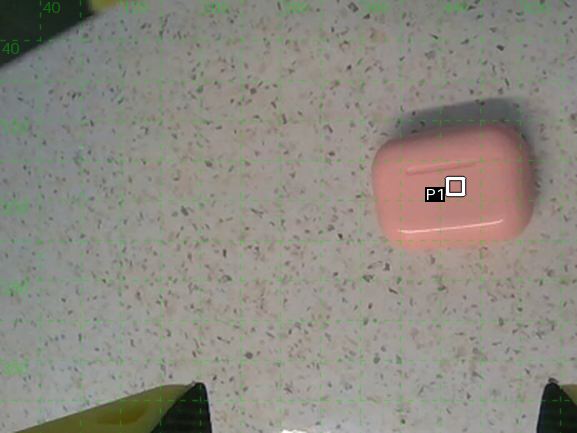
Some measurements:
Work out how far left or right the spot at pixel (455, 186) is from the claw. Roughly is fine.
31 mm right
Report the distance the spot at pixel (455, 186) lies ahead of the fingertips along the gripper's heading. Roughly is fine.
127 mm
